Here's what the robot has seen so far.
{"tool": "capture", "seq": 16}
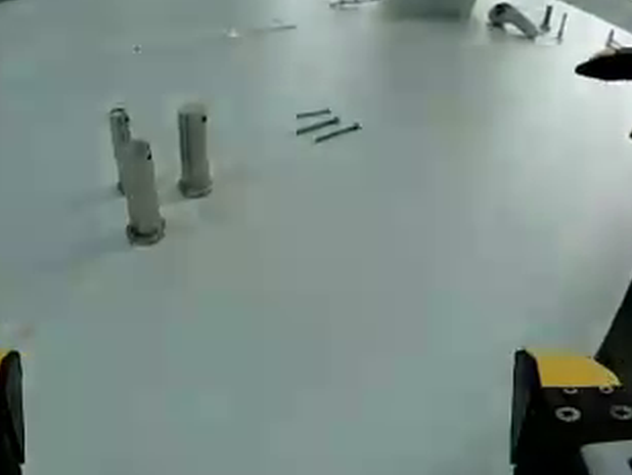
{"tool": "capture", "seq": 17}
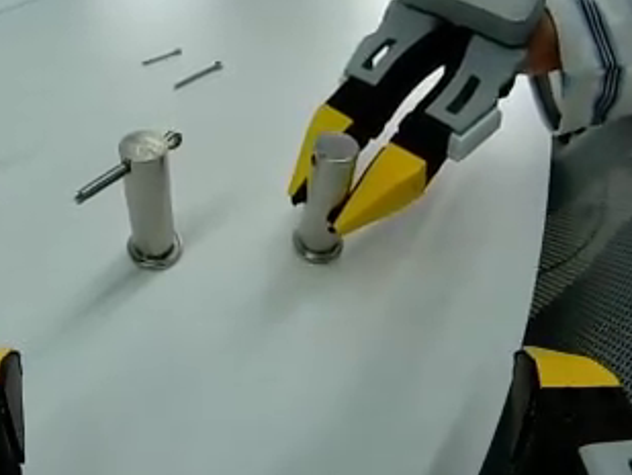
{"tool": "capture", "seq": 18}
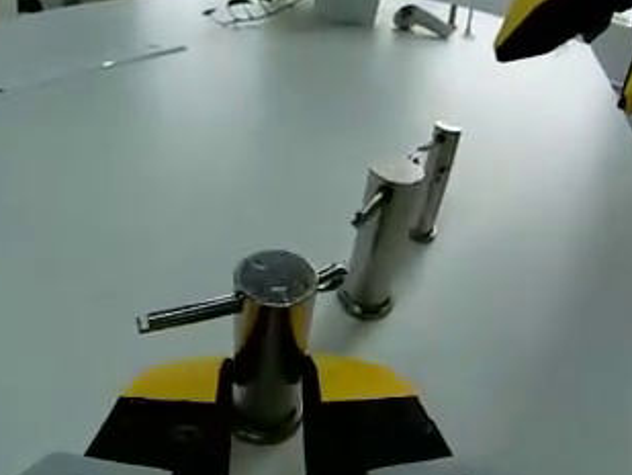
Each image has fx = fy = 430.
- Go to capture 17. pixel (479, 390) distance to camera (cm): 18.6
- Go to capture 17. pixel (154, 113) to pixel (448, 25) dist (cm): 19.7
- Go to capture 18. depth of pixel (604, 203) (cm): 29.2
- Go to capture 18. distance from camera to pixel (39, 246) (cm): 18.1
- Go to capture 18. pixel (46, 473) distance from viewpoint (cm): 5.3
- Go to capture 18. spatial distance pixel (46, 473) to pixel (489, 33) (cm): 123.8
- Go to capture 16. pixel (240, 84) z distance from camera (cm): 44.1
